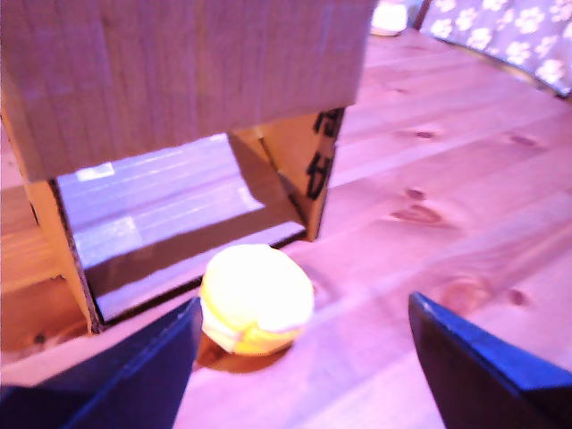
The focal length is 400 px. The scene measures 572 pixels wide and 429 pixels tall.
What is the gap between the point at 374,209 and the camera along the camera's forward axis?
1.036 feet

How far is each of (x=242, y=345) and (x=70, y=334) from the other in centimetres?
9.4

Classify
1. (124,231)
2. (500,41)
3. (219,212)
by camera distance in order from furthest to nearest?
(500,41) → (219,212) → (124,231)

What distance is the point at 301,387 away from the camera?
20.5 centimetres

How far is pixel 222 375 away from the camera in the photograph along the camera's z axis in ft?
0.67

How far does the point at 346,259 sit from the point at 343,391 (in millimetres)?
91

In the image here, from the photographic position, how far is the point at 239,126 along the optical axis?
17.9 centimetres

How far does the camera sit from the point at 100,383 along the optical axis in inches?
3.08

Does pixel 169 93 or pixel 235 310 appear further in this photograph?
pixel 235 310

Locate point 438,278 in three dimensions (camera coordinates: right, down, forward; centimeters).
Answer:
(10.0, 4.0, 26.9)

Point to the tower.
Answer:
(180, 71)

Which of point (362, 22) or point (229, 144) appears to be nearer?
point (362, 22)

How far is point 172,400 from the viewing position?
0.343 feet

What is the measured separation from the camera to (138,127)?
151mm

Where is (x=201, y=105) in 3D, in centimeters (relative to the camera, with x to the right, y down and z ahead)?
(-3.5, -4.5, 16.2)

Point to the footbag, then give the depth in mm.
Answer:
[257,300], 188 mm

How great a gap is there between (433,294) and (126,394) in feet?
0.71

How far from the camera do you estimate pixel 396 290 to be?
0.26 metres

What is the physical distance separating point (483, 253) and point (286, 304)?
0.17 m
